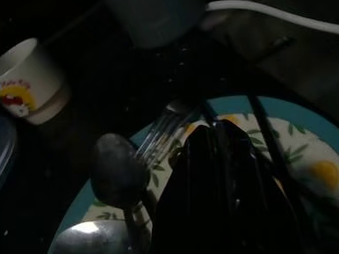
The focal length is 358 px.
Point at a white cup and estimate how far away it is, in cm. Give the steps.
Pixel: (22, 81)
Edge pixels: (3, 106), (54, 65)
Apparent span = √((54 − 3)² + (106 − 65)²) = 65 px
Physical span ≈ 7.4 cm
Depth = focal length × physical span ÷ apparent span = 358 × 7.4 ÷ 65 = 40.8 cm
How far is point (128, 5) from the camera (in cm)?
40.7
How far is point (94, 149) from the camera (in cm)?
28.8
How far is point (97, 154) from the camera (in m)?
0.284
